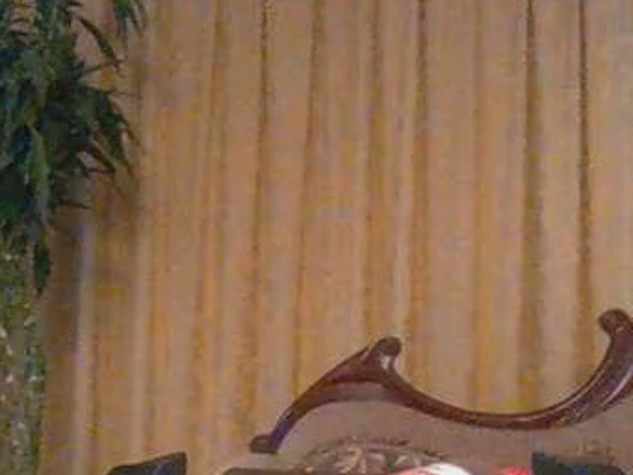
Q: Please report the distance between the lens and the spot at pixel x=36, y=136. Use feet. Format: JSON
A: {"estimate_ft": 5.8}
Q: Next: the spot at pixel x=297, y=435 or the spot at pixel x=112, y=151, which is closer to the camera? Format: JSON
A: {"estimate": "spot at pixel x=297, y=435"}
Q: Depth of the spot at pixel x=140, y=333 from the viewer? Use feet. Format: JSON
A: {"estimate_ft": 7.9}
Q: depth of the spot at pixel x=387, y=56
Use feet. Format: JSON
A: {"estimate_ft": 7.9}
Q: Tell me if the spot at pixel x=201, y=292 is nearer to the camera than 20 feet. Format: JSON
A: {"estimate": true}
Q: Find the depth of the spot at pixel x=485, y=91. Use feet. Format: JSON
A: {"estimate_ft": 7.7}
